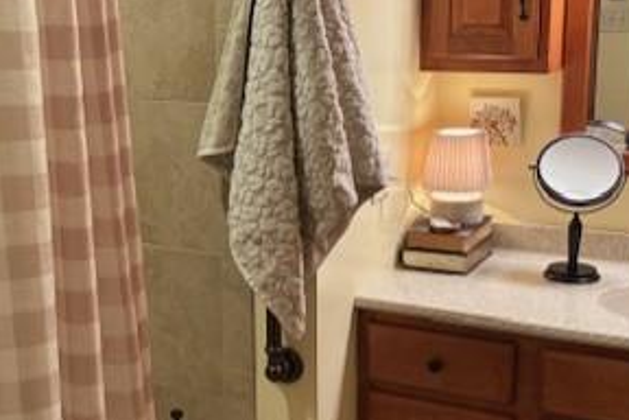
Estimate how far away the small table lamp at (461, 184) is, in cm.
242.4
